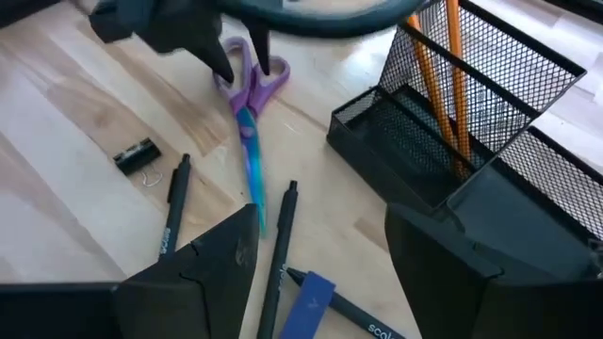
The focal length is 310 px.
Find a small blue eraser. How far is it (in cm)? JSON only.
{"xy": [313, 300], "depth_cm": 19.9}
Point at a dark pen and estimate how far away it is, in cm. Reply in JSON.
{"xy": [346, 309], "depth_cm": 19.8}
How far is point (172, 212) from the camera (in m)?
0.224
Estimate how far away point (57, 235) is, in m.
0.220
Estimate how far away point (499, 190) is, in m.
0.248
